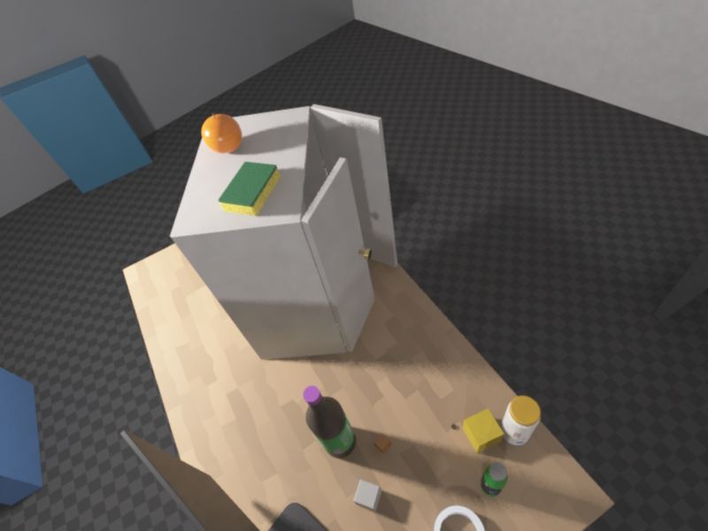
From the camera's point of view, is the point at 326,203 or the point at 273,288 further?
the point at 273,288

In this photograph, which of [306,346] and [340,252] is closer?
[340,252]

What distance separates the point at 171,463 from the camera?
72.8cm

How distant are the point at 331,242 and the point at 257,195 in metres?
0.17

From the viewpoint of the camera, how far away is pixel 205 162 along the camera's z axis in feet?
2.90

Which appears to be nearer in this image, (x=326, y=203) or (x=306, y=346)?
(x=326, y=203)

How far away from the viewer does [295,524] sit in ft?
2.95

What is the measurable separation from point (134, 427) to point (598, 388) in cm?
206.3

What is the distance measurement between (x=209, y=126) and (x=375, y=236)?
540 mm

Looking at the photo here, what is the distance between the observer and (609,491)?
5.120ft

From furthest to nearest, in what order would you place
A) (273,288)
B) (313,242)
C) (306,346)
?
(306,346) > (273,288) > (313,242)

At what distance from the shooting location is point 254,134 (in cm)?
92.0

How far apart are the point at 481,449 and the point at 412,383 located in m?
0.21

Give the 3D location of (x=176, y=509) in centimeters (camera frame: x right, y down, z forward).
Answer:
(-72.4, 99.5, 174.1)

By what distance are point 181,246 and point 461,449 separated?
0.73 meters

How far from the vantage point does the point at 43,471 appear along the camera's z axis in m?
1.92

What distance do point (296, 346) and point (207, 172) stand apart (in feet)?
1.60

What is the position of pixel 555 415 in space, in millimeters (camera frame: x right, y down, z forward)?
(823, 613, 1745)

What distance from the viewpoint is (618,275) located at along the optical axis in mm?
2091

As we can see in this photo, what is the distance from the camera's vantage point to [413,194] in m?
2.64

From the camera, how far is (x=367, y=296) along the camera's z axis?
1149 millimetres

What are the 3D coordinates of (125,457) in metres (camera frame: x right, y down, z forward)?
(-1.021, 0.855, 1.905)

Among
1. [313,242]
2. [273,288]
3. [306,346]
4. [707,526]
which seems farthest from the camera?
[707,526]
